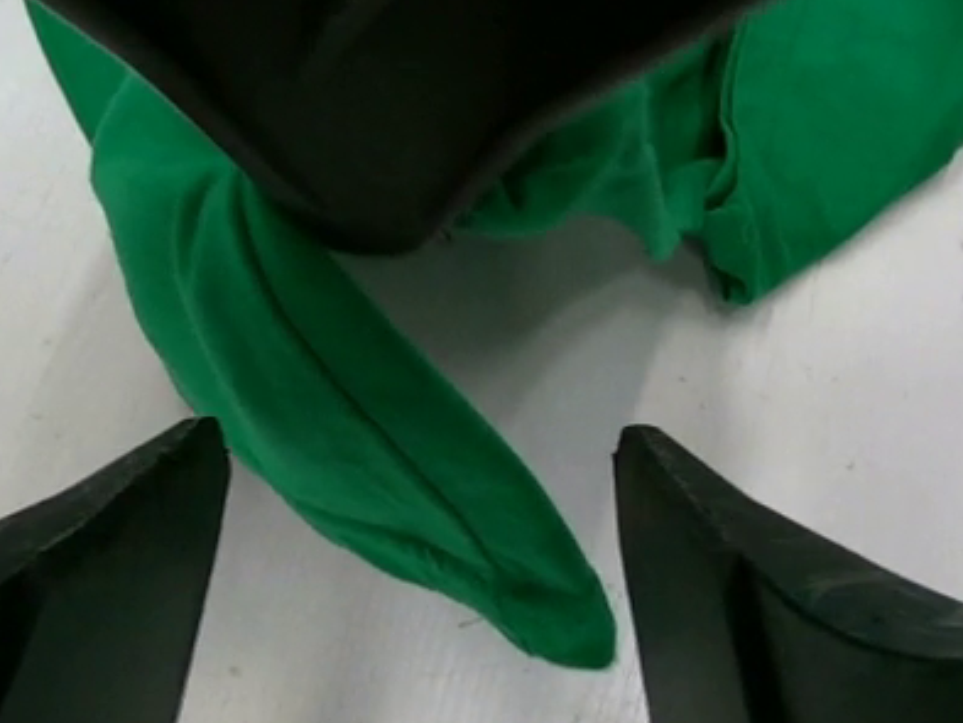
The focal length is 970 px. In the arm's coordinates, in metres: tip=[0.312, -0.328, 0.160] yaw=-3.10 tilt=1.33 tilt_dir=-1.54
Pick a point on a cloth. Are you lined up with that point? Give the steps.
Cloth: pixel (758, 145)
Going straight down, the gripper lands at: (414, 445)
Gap right in the picture ≈ 0.110 m
Gap up in the picture ≈ 0.143 m
Picture right, in the arm's axes = (cos(yaw), sin(yaw)) = (cos(-3.10), sin(-3.10)) = (-0.999, -0.042)
Picture up, in the arm's axes = (-sin(yaw), cos(yaw)) = (0.042, -0.999)
Move = gap right · picture right + gap up · picture up = 0.110 · (-0.999, -0.042) + 0.143 · (0.042, -0.999) = (-0.104, -0.147) m
Target = tip + move = (0.312, -0.328) + (-0.104, -0.147) = (0.208, -0.475) m
Length of the move = √((-0.104)² + (-0.147)²) = 0.180 m
Lined up (within 0.02 m)? 0.180 ≥ 0.02, so no
